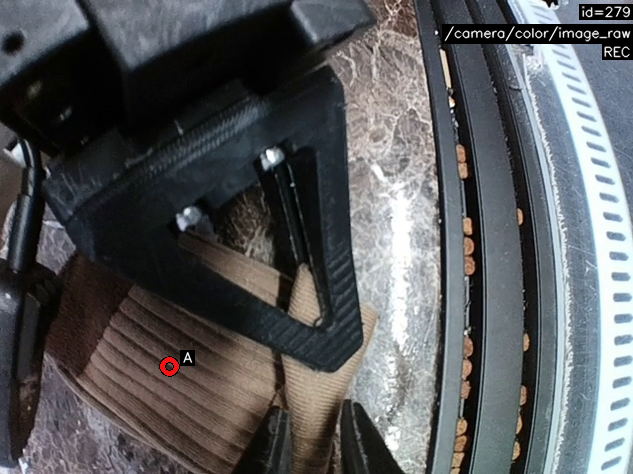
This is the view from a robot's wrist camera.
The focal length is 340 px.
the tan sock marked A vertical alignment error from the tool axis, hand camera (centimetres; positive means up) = 0.2
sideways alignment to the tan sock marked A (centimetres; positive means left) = 5.1
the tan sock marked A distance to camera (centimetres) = 10.7
